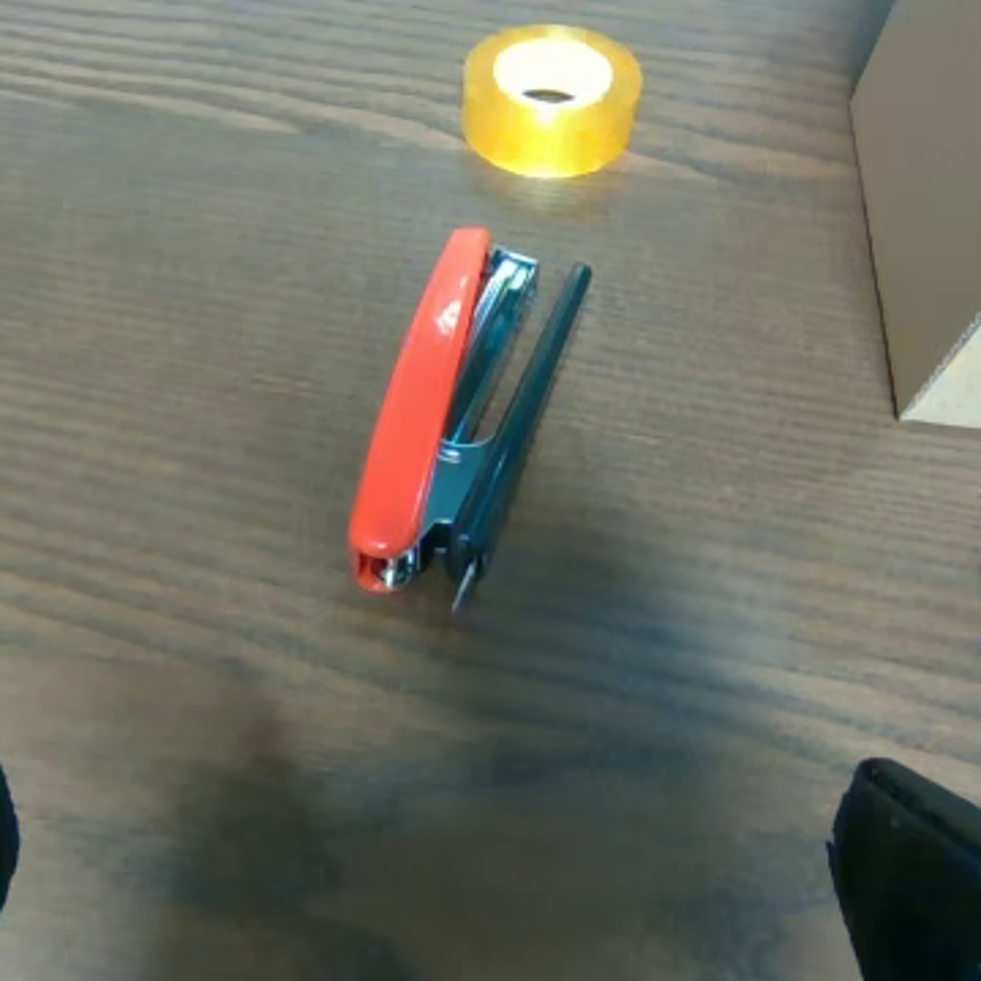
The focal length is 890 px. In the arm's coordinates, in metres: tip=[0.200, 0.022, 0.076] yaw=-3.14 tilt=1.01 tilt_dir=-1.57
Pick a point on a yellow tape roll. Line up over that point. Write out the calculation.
Yellow tape roll: pixel (554, 77)
Spot straight below the gripper: (410, 907)
Gap right in the picture ≈ 0.043 m
Gap up in the picture ≈ 0.240 m
Picture right, in the arm's axes = (cos(yaw), sin(yaw)) = (cos(-3.14), sin(-3.14)) = (-1.000, -0.002)
Picture up, in the arm's axes = (-sin(yaw), cos(yaw)) = (0.002, -1.000)
Move = gap right · picture right + gap up · picture up = 0.043 · (-1.000, -0.002) + 0.240 · (0.002, -1.000) = (-0.043, -0.240) m
New position = tip + move = (0.200, 0.022) + (-0.043, -0.240) = (0.157, -0.218) m
Distance to move = √((-0.043)² + (-0.240)²) = 0.244 m
Already lined up (within 0.02 m)? 0.244 ≥ 0.02, so no
